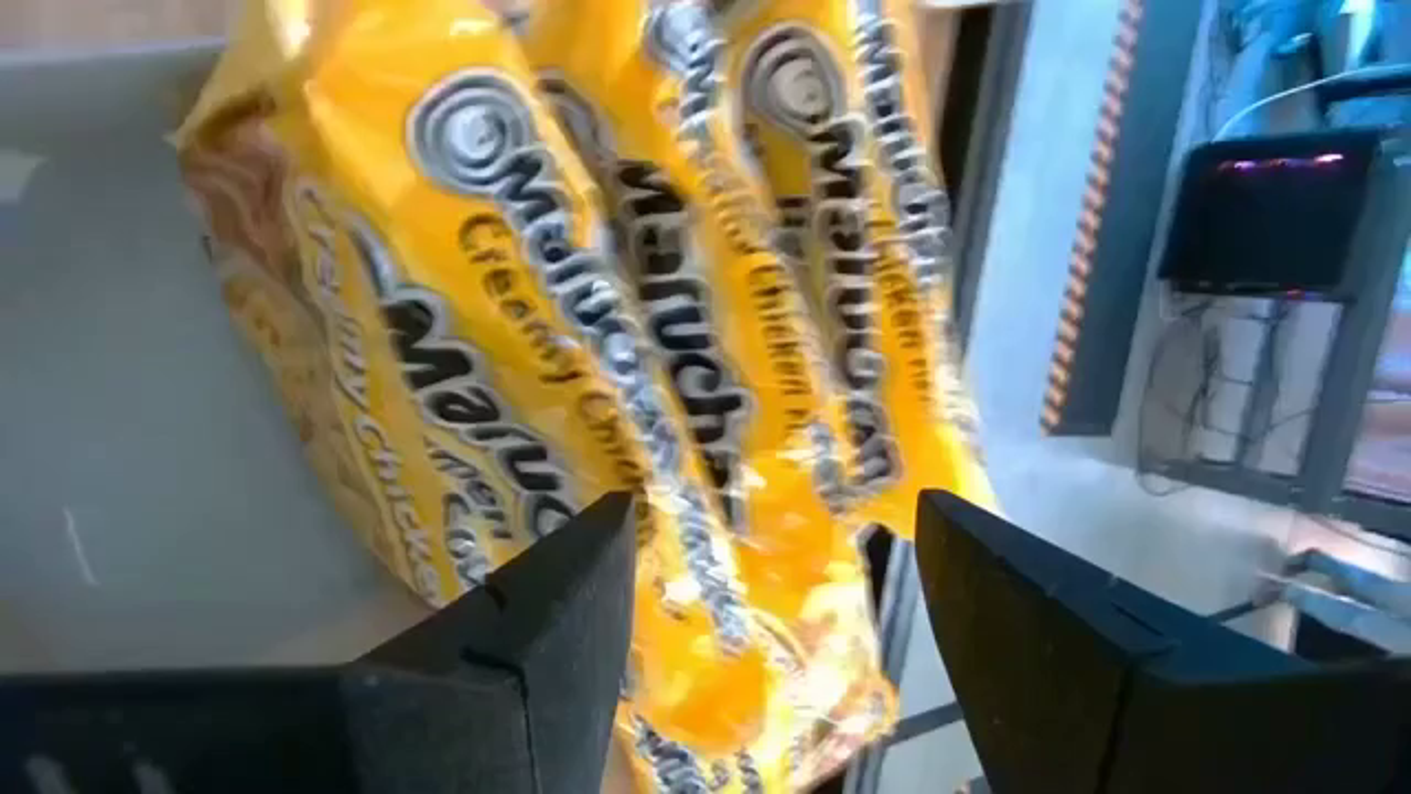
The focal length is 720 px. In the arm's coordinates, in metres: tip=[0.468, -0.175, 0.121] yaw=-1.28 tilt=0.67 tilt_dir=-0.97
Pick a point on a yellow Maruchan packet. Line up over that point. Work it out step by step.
Yellow Maruchan packet: at (825, 78)
Spot straight below the gripper: (704, 485)
Error right in the picture ≈ 0.023 m
Error up in the picture ≈ 0.070 m
Picture right, in the arm's axes = (cos(yaw), sin(yaw)) = (cos(-1.28), sin(-1.28)) = (0.287, -0.958)
Picture up, in the arm's axes = (-sin(yaw), cos(yaw)) = (0.958, 0.287)
Move = error right × picture right + error up × picture up = 0.023 × (0.287, -0.958) + 0.070 × (0.958, 0.287) = (0.074, -0.002) m
Target = tip + move = (0.468, -0.175) + (0.074, -0.002) = (0.542, -0.177) m
Length of the move = √(0.074² + (-0.002)²) = 0.074 m
Lined up to begin with (within 0.02 m)? 0.074 ≥ 0.02, so no
